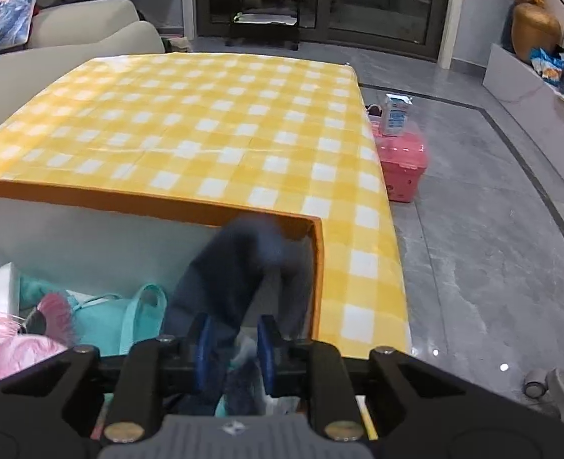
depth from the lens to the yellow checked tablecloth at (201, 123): 490mm
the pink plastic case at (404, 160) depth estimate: 959mm
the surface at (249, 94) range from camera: 569mm
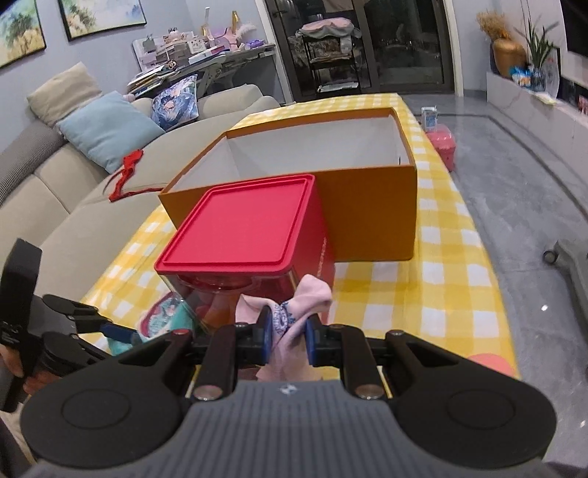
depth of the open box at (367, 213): 257mm
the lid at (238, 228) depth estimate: 212mm
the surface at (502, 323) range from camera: 197mm
